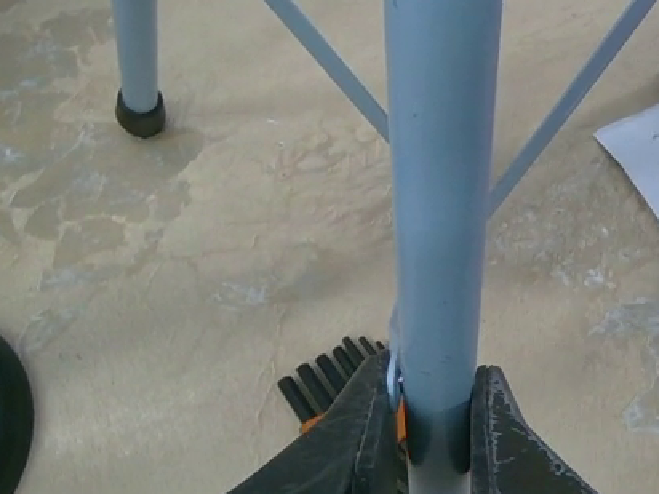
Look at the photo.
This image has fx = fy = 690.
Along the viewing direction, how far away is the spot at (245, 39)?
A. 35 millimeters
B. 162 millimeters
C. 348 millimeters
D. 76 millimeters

C

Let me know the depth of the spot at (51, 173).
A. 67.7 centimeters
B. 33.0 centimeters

B

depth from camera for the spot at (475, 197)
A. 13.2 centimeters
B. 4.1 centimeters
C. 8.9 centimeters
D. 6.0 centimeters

C

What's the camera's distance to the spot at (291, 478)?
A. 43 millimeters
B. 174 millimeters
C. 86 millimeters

C

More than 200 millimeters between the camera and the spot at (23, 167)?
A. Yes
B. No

A

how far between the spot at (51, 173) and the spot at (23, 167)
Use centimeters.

1.3 centimeters

